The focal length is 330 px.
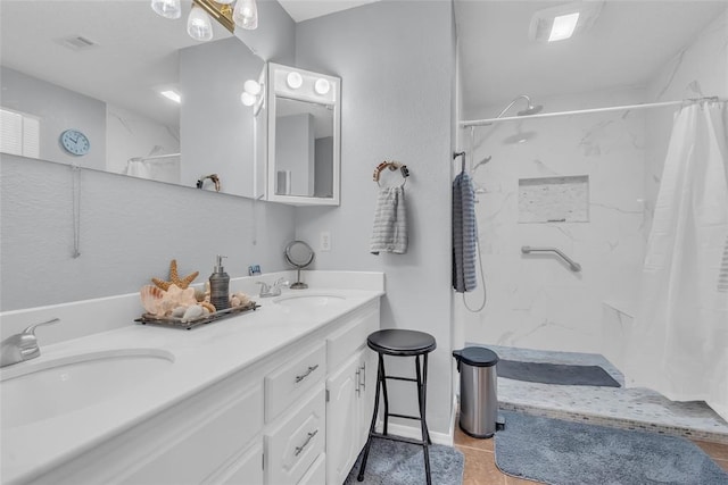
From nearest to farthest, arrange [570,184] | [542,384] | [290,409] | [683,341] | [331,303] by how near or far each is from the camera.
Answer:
[290,409] < [331,303] < [683,341] < [542,384] < [570,184]

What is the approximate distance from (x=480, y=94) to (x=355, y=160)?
1971 mm

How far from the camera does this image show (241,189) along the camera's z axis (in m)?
1.68

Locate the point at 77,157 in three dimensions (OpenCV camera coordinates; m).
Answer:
(-0.84, -0.25, 0.97)

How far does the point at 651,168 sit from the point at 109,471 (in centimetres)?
382

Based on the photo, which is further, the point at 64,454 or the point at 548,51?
the point at 548,51

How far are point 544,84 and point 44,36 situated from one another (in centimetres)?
338

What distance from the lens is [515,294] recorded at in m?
3.31

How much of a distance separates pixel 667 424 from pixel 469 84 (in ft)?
9.39

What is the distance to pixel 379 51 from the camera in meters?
1.94

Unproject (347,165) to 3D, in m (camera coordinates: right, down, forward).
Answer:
(-0.10, -0.47, 2.00)

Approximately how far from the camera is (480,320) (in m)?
3.40

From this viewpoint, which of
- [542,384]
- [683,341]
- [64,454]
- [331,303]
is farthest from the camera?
[542,384]

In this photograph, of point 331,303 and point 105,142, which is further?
point 331,303

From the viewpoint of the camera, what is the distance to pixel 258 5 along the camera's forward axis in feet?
5.89

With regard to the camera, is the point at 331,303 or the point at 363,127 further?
the point at 363,127

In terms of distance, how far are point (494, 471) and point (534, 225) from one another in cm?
235

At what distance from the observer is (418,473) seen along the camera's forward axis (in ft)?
5.16

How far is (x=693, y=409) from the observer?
2012mm

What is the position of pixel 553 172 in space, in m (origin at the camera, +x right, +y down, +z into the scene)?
(1.82, -0.68, 3.18)

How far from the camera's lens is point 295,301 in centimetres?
174

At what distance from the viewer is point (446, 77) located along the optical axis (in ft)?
5.91

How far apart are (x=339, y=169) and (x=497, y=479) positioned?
1.80m
